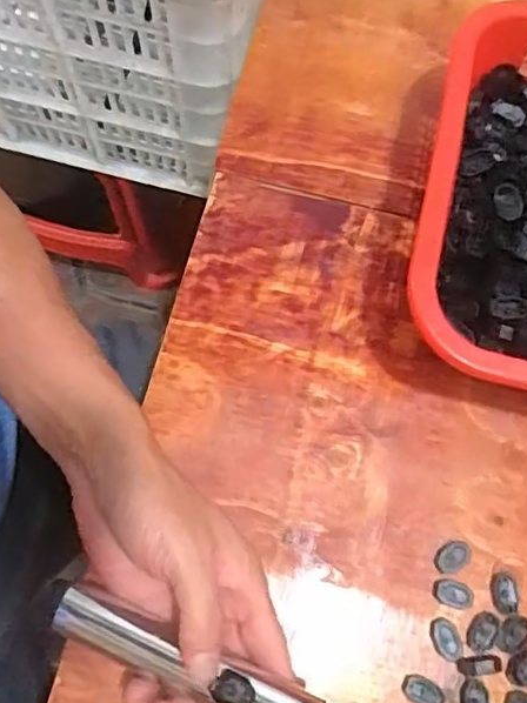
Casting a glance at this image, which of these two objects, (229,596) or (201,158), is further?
(201,158)

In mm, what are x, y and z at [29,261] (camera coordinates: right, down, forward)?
(-135, -54, 393)

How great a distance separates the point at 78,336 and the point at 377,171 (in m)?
0.242

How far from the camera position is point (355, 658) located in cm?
39.5

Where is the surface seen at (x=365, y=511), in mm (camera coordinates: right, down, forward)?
(62, 94, 416)

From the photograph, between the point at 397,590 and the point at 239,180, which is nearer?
the point at 397,590

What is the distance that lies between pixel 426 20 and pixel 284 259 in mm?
234

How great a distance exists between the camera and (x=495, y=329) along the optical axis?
1.257 feet

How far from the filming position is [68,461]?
0.385m

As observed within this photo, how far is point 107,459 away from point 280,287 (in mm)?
162

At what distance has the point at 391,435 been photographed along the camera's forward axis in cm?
42.8

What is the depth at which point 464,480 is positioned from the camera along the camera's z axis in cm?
42.3

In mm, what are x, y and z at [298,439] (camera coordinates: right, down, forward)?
(22, 52, 427)

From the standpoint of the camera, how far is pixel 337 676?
0.392 meters

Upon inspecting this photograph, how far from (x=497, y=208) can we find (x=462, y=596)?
225 millimetres

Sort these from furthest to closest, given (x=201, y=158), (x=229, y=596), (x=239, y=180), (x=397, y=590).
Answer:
1. (x=201, y=158)
2. (x=239, y=180)
3. (x=397, y=590)
4. (x=229, y=596)

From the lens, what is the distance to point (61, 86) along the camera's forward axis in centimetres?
59.8

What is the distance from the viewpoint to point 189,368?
436mm

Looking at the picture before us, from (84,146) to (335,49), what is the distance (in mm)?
312

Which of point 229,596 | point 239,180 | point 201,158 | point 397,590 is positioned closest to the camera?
point 229,596

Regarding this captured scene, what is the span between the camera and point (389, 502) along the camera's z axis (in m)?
0.418

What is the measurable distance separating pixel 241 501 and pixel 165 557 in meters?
0.089
